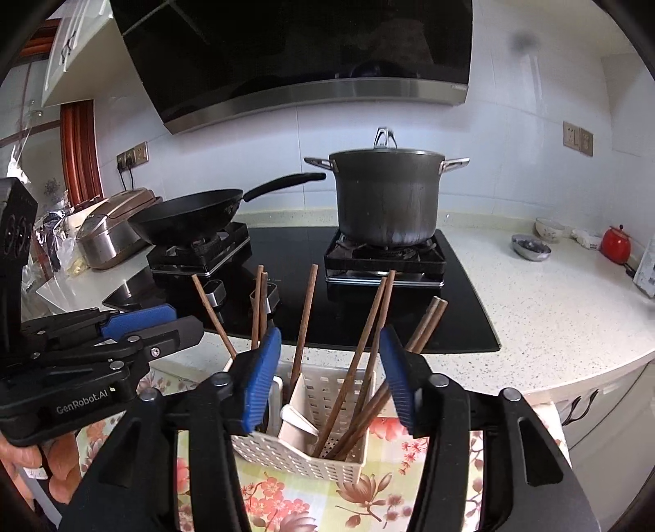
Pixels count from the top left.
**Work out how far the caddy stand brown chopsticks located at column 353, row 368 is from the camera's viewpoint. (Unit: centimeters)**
21.2cm.

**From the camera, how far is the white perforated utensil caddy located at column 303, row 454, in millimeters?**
171mm.

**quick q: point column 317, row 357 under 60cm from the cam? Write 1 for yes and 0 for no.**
1

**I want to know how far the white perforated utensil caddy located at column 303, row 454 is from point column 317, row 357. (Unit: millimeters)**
137mm.

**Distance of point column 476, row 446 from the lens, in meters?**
0.233m.

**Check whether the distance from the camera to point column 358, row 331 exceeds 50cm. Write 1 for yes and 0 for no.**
0

